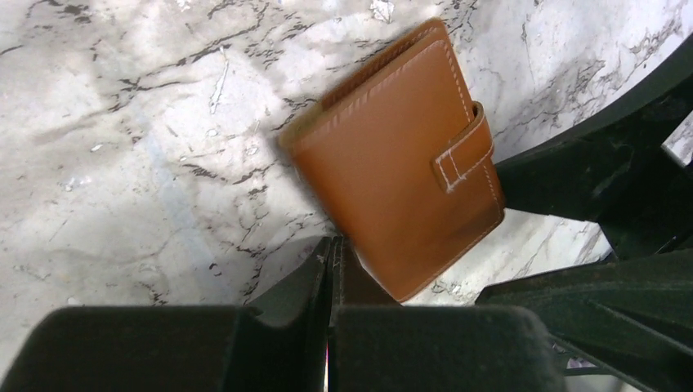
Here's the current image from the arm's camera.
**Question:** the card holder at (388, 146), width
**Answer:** About 7.8 cm

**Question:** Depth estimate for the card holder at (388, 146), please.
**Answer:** About 13.1 cm

